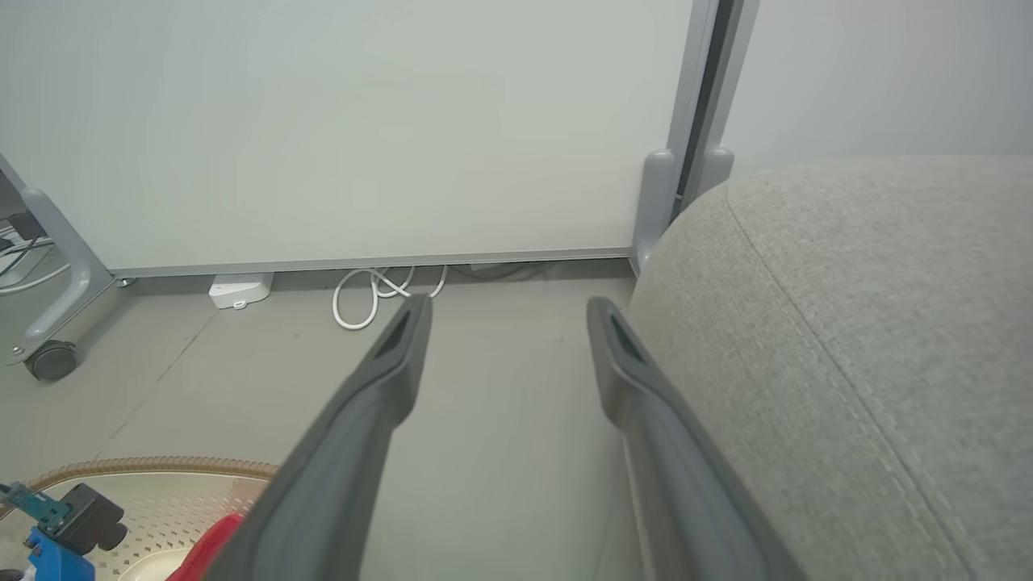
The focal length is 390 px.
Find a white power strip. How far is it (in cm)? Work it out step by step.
Position in the image: (238, 291)
Edge pixels: (208, 293), (269, 290)
Span in the image = √((269 − 208)² + (293 − 290)²) = 61 px
Real span ≈ 10.0 cm
Depth = focal length × real span / span in the image = 390 × 10.0 / 61 = 63.9 cm
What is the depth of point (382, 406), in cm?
7.7
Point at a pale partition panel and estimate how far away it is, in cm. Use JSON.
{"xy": [363, 121], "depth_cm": 50.2}
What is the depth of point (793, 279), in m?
0.179
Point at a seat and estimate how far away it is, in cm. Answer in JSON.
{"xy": [871, 323], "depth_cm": 14.6}
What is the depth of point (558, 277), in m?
0.707
